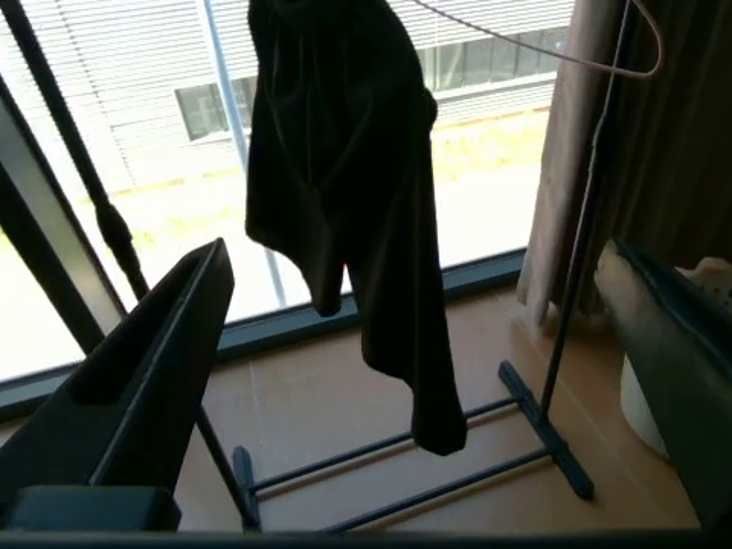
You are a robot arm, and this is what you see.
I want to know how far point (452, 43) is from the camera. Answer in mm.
I'd say 1273 mm.
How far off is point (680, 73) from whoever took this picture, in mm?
Maybe 1065 mm.
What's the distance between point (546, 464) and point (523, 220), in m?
roughly 0.843 m
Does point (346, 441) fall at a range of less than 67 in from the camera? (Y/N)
Y.
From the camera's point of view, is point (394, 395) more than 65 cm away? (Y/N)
Y.
